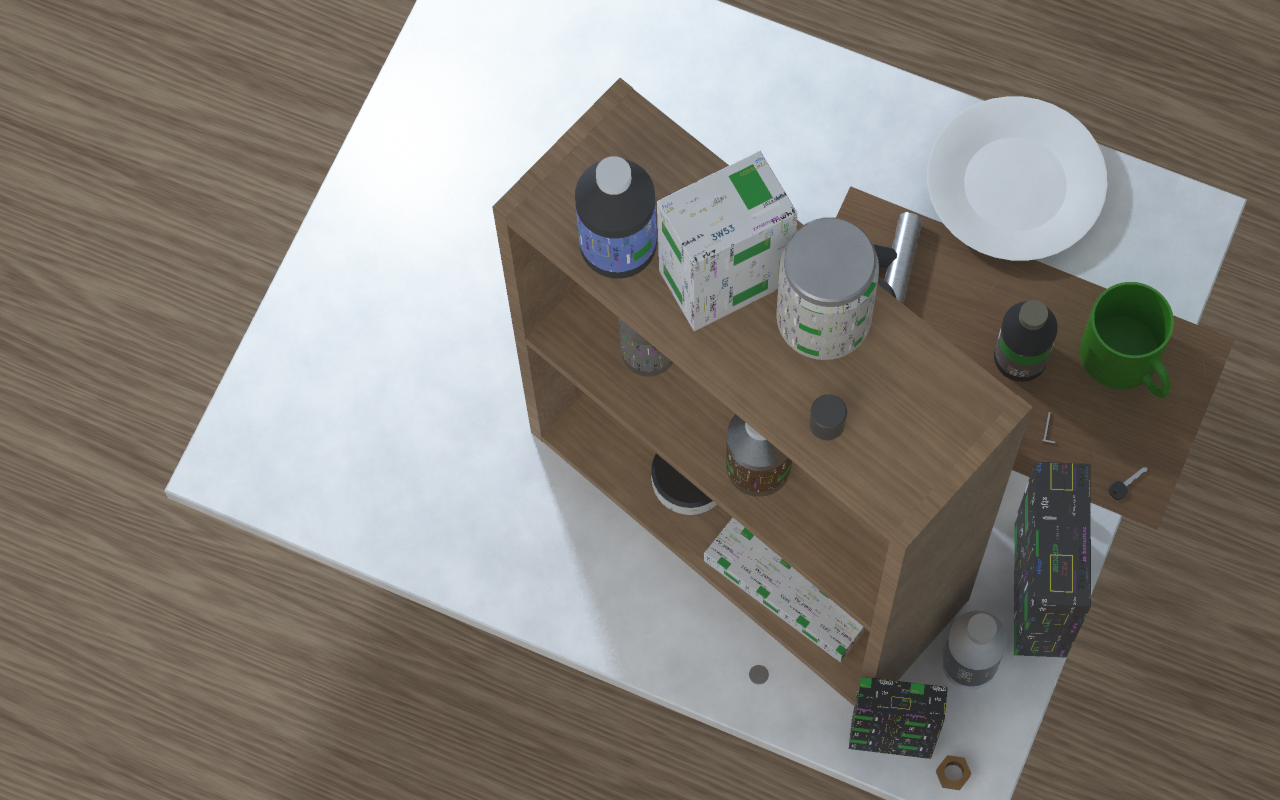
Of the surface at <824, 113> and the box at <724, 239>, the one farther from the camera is the surface at <824, 113>.
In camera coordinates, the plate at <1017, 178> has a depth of 3.22 m.
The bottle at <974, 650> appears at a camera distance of 2.91 m.
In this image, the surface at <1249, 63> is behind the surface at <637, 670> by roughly 1.00 m.
